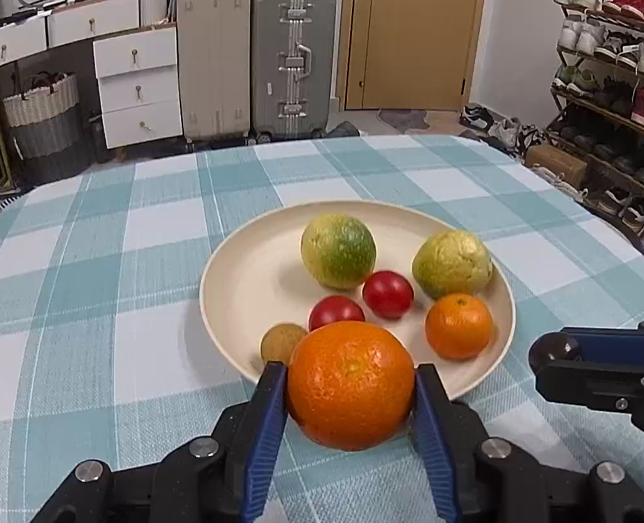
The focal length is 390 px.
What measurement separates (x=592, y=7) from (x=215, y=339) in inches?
72.47

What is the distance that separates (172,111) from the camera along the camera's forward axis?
1.459 m

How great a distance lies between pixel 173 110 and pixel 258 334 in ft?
4.966

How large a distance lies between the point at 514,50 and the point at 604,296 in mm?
2256

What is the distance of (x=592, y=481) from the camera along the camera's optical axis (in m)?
0.059

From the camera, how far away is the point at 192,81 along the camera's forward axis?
1404 mm

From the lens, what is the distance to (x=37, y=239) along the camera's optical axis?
0.312 metres

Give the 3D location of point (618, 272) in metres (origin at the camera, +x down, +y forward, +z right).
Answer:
(0.009, 0.301, 0.287)

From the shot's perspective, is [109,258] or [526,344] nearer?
[526,344]

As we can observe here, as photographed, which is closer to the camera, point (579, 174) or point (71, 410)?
point (71, 410)

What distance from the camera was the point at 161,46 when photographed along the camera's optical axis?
1.268 metres

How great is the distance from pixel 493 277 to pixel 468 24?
247.5 centimetres

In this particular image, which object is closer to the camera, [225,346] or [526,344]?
[225,346]

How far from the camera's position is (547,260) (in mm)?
309

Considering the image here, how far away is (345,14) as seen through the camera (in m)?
1.835

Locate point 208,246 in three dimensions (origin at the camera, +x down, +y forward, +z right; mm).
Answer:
(-13, 308, -92)

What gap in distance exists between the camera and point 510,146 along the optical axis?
1.769m

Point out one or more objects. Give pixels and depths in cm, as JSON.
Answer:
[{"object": "teal checked tablecloth", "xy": [42, 369], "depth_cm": 19.8}, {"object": "cream round plate", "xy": [246, 280], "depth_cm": 26.5}]
